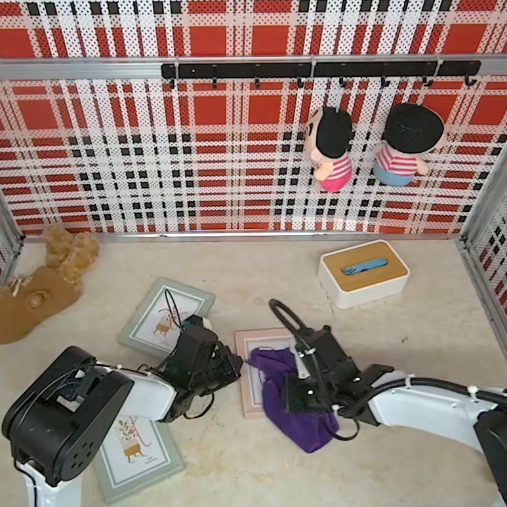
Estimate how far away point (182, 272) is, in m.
1.180
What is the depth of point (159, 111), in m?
1.013
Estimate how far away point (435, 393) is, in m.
0.580
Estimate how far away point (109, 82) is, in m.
0.957
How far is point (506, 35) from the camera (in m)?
0.888
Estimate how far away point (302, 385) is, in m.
0.824
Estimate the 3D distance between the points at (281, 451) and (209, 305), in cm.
35.3
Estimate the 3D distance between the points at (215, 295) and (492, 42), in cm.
73.8
